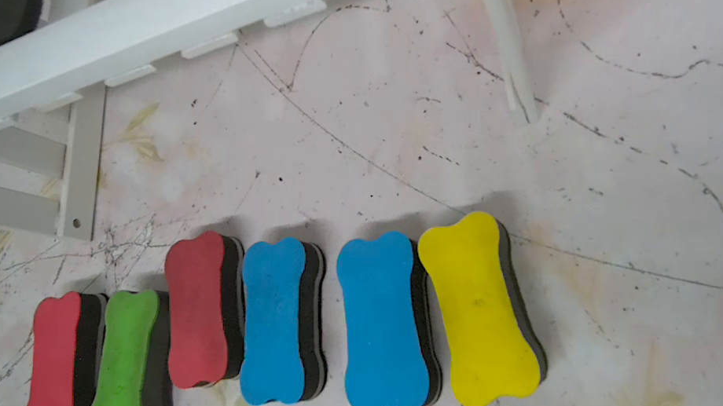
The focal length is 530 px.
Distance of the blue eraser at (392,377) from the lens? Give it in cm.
Approx. 22.5 centimetres.

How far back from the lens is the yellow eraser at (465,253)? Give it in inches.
Approx. 8.9 inches.

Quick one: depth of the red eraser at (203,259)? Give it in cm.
Approx. 28.0 centimetres.

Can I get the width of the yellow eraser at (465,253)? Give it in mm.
Approx. 33 millimetres.

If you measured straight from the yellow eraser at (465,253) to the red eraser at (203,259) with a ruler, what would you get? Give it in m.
Approx. 0.143 metres.

